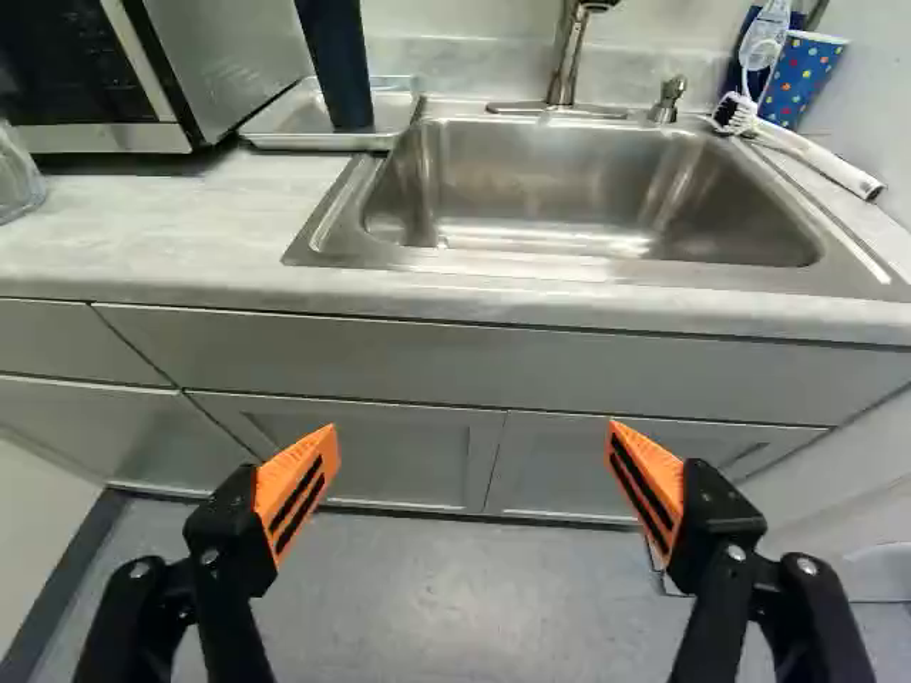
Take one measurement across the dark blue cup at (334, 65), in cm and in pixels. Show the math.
Real size ≈ 7.5 cm
Endpoints: (314, 68), (367, 61)
Size in the image = sqrt((367 - 314)^2 + (68 - 61)^2) = 53 px
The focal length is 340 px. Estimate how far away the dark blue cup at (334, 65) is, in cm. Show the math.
Distance from the camera = focal length * real size / size in the image = 340 * 7.5 / 53 = 48.1 cm
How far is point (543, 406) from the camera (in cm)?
44.7
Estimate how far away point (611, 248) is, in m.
0.709
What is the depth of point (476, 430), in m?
0.510
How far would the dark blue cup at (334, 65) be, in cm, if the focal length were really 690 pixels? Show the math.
Distance from the camera = focal length * real size / size in the image = 690 * 7.5 / 53 = 97.6 cm
